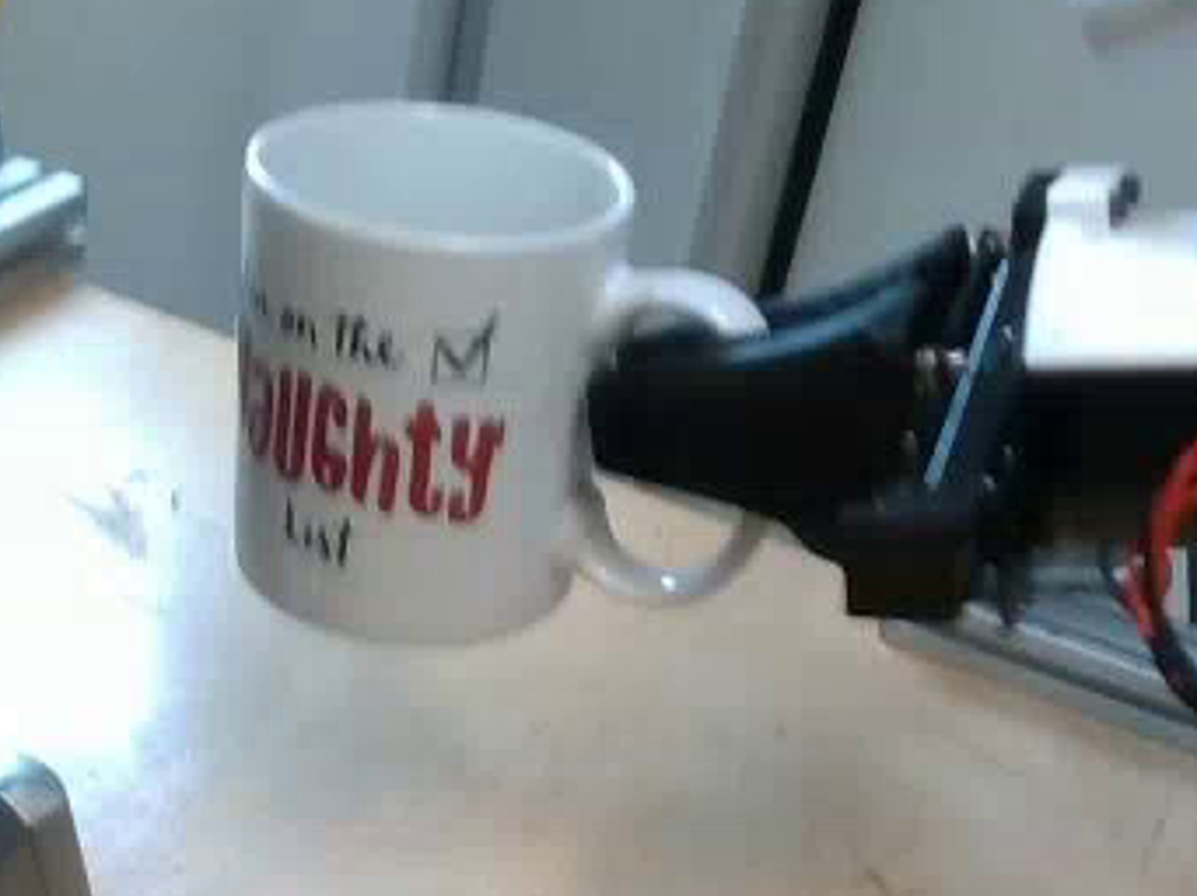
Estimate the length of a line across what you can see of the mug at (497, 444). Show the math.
Real size: about 11.6 cm
Endpoints: (497, 113), (497, 638)
Size in pixels = 638 - 113 = 525 px
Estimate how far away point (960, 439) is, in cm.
37.6
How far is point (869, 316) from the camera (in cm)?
40.6
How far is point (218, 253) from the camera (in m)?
1.569
